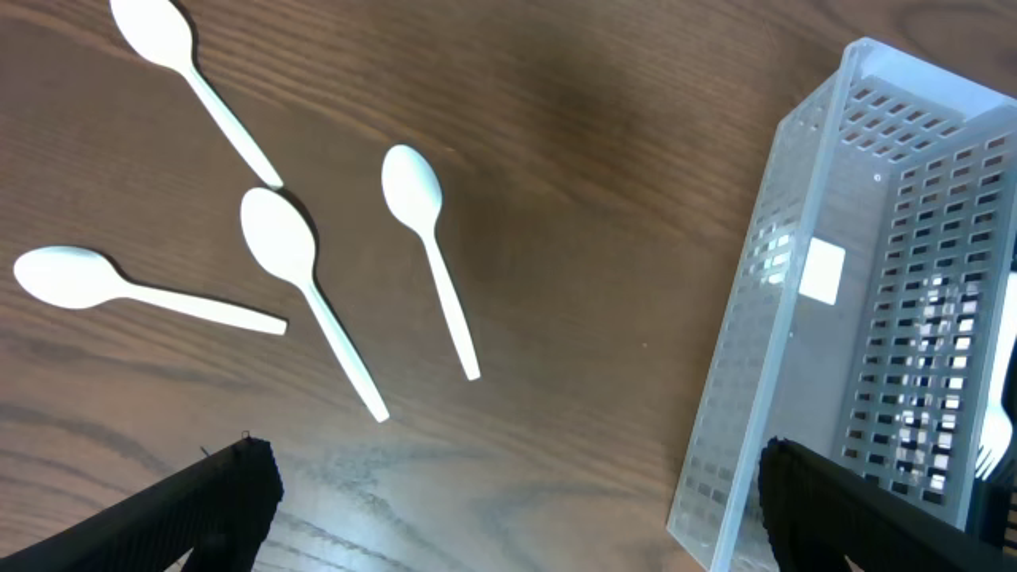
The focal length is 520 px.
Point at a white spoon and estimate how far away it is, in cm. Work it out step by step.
Location: (65, 275)
Edge pixels: (14, 266), (284, 320)
Span in pixels = sqrt((284 - 14)^2 + (320 - 266)^2) = 275 px
Real span: about 16.5 cm
Depth = focal length * real span / span in pixels = 520 * 16.5 / 275 = 31.2 cm
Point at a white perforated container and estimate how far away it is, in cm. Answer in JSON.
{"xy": [855, 343], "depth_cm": 37.9}
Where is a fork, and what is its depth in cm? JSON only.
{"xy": [993, 442], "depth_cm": 37.0}
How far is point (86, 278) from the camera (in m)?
0.319
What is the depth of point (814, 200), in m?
0.293
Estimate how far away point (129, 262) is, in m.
0.326
